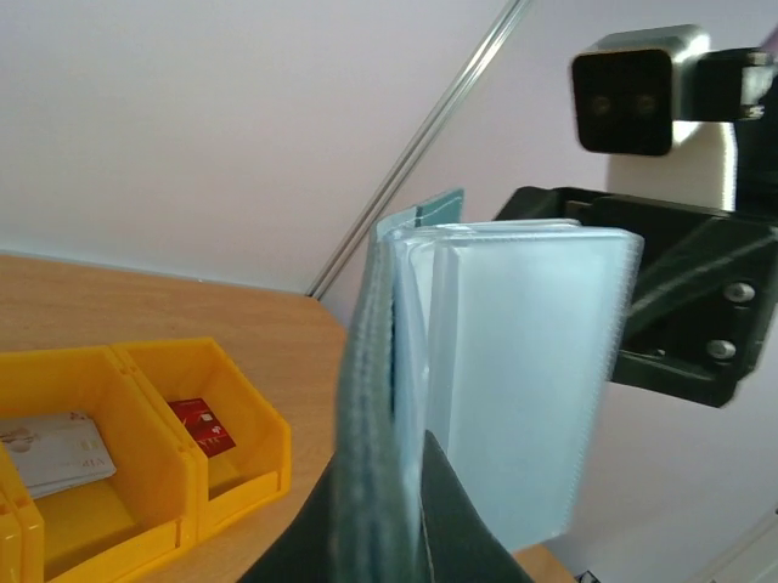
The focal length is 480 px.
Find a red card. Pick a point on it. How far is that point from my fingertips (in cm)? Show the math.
Where the fingertips would meet: at (388, 456), depth ~ 9.5 cm
Red card: at (192, 412), depth ~ 47.8 cm
Ahead = object depth - fingertip depth = 47.8 - 9.5 = 38.3 cm
Right of the fingertips ~ -19.5 cm
Down from the fingertips ~ 9.2 cm
Total distance = sqrt(ahead**2 + right**2 + down**2) = sqrt(38.3**2 + (-19.5)**2 + 9.2**2) = 44.0 cm
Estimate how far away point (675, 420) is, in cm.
71.6
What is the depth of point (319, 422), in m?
0.659
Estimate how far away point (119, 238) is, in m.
0.675
